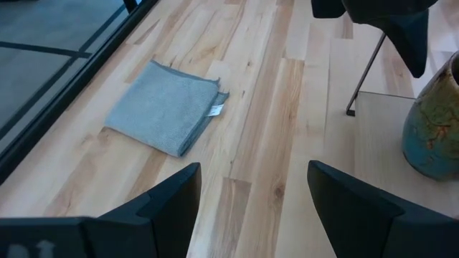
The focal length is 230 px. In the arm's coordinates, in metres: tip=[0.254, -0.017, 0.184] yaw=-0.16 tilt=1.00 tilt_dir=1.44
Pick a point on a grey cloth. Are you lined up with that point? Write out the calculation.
Grey cloth: pixel (158, 114)
Where the gripper would land if lowered vertically: (248, 252)
Gap right in the picture ≈ -0.137 m
Gap up in the picture ≈ 0.199 m
Picture right, in the arm's axes = (cos(yaw), sin(yaw)) = (cos(-0.16), sin(-0.16)) = (0.987, -0.159)
Picture up, in the arm's axes = (-sin(yaw), cos(yaw)) = (0.159, 0.987)
Move = gap right * picture right + gap up * picture up = -0.137 * (0.987, -0.159) + 0.199 * (0.159, 0.987) = (-0.104, 0.218) m
Target = tip + move = (0.254, -0.017) + (-0.104, 0.218) = (0.150, 0.201) m
Distance to move = sqrt((-0.104)^2 + 0.218^2) = 0.242 m
Lined up (within 0.02 m)? 0.242 >= 0.02, so no
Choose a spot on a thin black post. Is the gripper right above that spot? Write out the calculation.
Thin black post: pixel (349, 112)
Where the gripper would land if lowered vertically: (248, 252)
Gap right in the picture ≈ 0.167 m
Gap up in the picture ≈ 0.196 m
Picture right, in the arm's axes = (cos(yaw), sin(yaw)) = (cos(-0.16), sin(-0.16)) = (0.987, -0.159)
Picture up, in the arm's axes = (-sin(yaw), cos(yaw)) = (0.159, 0.987)
Move = gap right * picture right + gap up * picture up = 0.167 * (0.987, -0.159) + 0.196 * (0.159, 0.987) = (0.196, 0.167) m
Target = tip + move = (0.254, -0.017) + (0.196, 0.167) = (0.450, 0.150) m
Distance to move = sqrt(0.196^2 + 0.167^2) = 0.257 m
Lined up (within 0.02 m)? 0.257 >= 0.02, so no
